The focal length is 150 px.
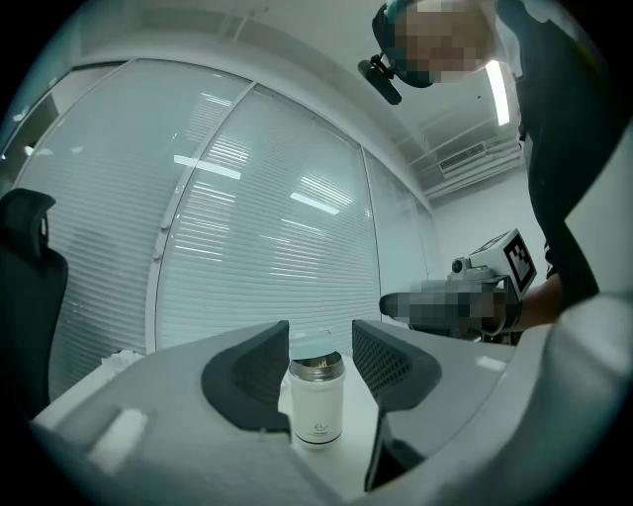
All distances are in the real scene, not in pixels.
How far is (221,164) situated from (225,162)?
0.069 ft

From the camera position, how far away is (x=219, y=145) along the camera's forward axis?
0.50 m

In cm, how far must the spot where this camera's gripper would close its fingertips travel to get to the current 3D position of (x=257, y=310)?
46.6

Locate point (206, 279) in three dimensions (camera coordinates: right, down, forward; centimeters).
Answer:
(-36.3, 9.0, 41.4)

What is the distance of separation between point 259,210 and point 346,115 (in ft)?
5.36

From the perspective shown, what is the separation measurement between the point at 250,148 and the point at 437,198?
3429mm

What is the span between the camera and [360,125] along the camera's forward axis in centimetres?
142.5

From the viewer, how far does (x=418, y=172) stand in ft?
7.78

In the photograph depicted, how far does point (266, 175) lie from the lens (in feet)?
2.04

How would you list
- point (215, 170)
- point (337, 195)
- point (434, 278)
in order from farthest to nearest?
point (434, 278)
point (337, 195)
point (215, 170)

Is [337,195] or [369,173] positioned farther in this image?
[369,173]

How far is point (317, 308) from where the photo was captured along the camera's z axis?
627mm

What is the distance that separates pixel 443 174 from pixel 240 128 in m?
2.99

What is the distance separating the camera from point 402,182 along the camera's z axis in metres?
1.66

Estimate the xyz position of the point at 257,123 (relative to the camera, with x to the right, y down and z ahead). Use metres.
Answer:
(-0.337, -0.717, 0.644)

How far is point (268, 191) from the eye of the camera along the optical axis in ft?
2.01

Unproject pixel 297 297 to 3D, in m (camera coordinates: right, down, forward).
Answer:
(-0.085, 0.189, 0.585)

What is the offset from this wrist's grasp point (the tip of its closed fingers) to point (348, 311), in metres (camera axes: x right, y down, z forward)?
(0.147, 0.255, 0.611)

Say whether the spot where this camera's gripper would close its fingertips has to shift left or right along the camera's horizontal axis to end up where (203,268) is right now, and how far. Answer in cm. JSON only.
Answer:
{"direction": "left", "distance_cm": 38.2}

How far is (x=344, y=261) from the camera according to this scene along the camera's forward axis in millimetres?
781

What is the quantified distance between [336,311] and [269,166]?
767 mm

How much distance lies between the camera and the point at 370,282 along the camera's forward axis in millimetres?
867

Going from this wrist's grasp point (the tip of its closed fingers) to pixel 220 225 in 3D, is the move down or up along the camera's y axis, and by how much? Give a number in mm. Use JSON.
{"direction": "up", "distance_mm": 145}

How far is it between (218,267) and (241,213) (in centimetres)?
21.8

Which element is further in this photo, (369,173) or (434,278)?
(434,278)

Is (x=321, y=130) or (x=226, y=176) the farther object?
(x=321, y=130)

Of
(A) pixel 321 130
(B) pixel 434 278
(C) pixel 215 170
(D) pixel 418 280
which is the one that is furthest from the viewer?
(B) pixel 434 278
